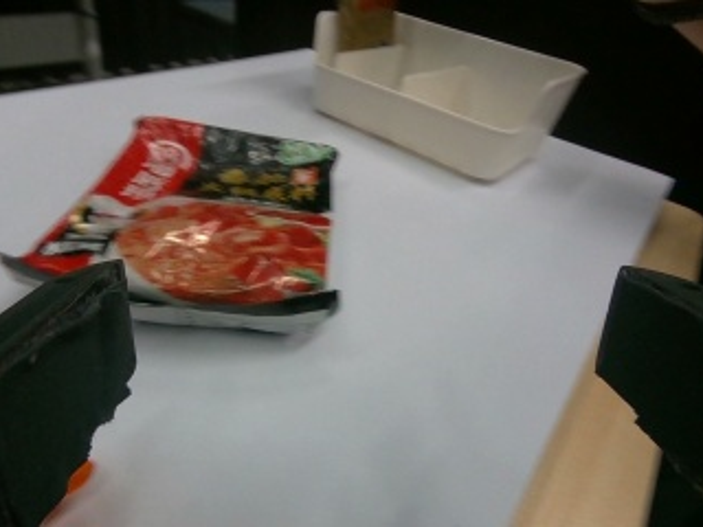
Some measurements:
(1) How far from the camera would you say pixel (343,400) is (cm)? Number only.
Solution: 21.4
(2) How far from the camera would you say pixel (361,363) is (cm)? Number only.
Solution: 23.4
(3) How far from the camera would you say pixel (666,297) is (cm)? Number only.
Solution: 7.7
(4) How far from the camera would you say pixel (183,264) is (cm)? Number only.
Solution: 21.3
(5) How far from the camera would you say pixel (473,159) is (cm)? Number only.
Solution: 41.4
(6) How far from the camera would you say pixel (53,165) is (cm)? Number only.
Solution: 32.7
